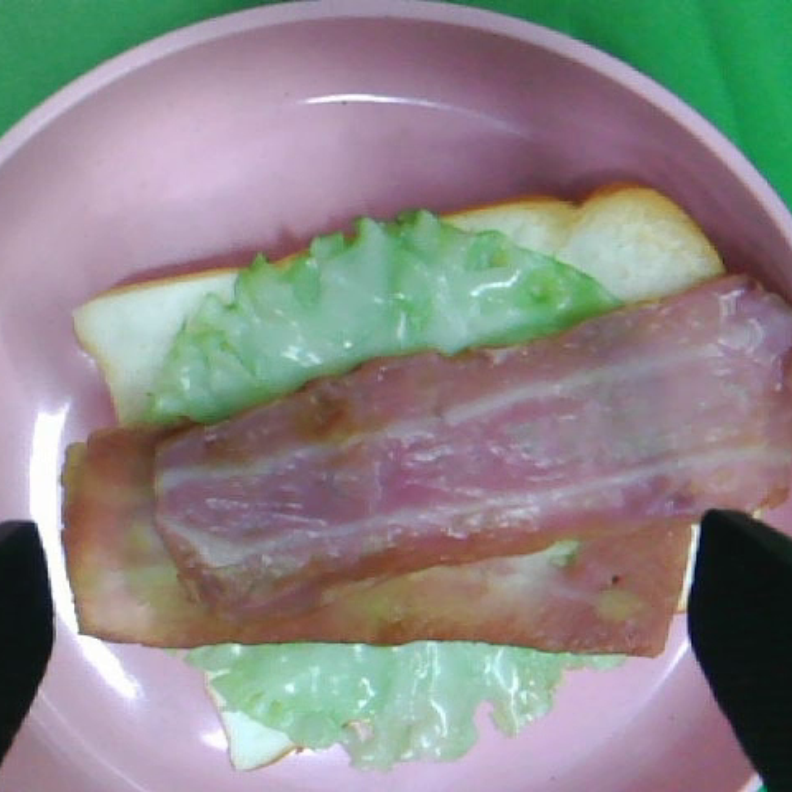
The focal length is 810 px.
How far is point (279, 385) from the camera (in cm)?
16.2
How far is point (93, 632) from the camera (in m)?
0.164
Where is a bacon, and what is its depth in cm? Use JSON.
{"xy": [401, 466], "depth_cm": 16.6}
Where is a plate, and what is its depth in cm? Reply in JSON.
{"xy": [245, 132], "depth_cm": 17.3}
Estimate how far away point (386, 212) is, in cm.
18.0
